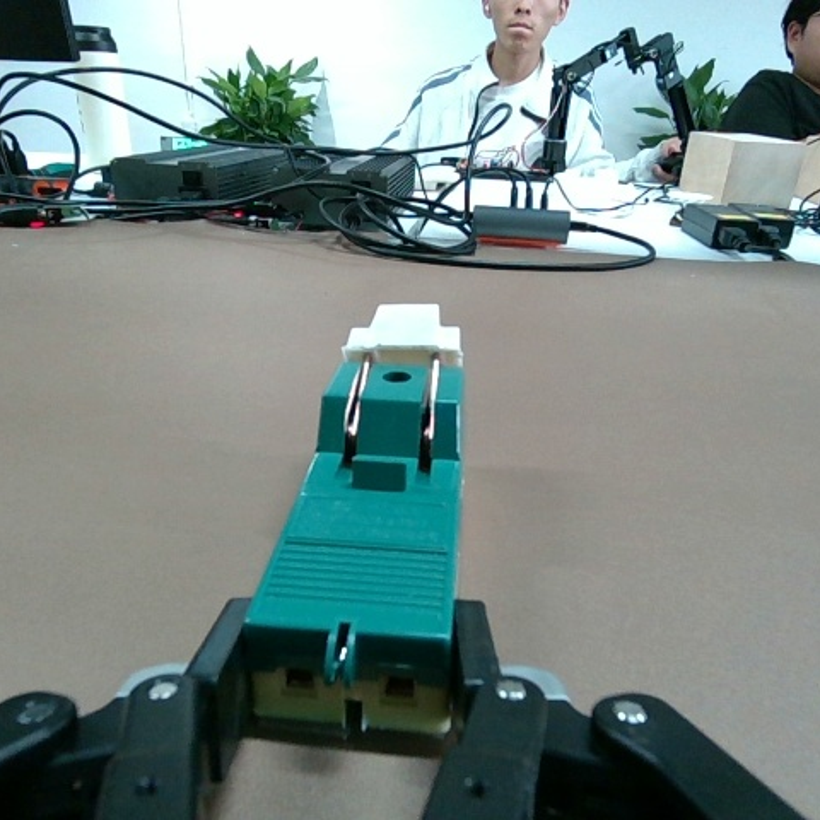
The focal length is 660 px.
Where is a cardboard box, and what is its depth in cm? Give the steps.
Pixel: (728, 166)
Edge pixels: (684, 163), (799, 175)
Span in pixels = sqrt((799 - 684)**2 + (175 - 163)**2) = 116 px
True span ~ 17.0 cm
Depth = focal length * true span / span in pixels = 660 * 17.0 / 116 = 96.7 cm
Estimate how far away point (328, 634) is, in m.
0.131
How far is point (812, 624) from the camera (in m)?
0.178
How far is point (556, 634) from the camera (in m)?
0.172
